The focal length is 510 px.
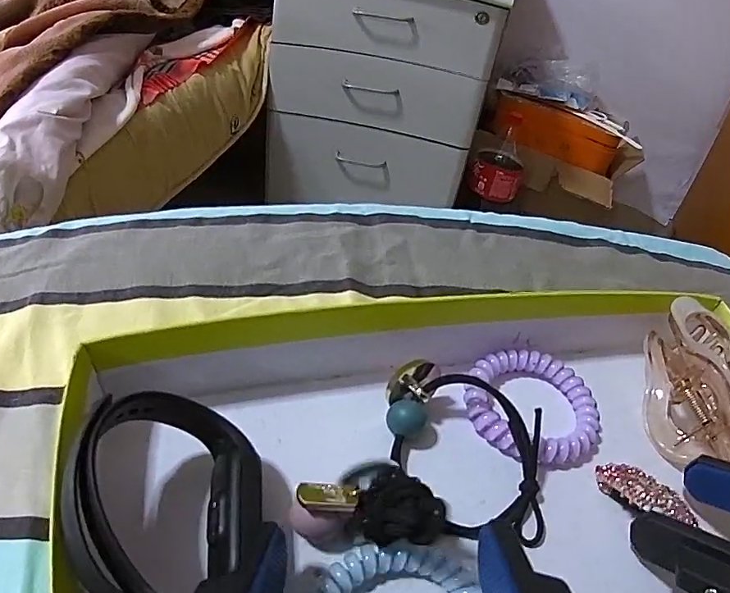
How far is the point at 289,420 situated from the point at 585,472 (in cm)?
10.7

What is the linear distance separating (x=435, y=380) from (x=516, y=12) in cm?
122.3

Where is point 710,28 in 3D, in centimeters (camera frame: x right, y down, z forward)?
(83.5, -73.8, 92.0)

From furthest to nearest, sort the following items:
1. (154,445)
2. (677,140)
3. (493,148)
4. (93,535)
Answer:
(677,140) > (493,148) > (154,445) > (93,535)

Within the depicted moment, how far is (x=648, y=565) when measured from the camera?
135 millimetres

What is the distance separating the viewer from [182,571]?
4.69 inches

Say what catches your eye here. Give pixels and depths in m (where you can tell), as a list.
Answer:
- tray (305, 406): 0.166 m
- black tie (404, 512)

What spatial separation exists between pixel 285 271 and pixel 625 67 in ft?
4.09

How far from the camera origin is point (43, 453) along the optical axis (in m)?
0.14

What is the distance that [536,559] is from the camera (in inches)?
5.29

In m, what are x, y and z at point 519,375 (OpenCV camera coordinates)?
(0.061, 0.030, 0.190)

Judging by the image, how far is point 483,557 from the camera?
0.10 m

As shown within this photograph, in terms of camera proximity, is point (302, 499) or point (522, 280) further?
point (522, 280)

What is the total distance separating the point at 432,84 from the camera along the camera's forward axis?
817 millimetres

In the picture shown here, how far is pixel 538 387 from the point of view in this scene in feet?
0.61

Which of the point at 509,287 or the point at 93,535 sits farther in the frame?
the point at 509,287

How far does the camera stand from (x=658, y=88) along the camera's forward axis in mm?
1074

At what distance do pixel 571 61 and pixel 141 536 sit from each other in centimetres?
132.7
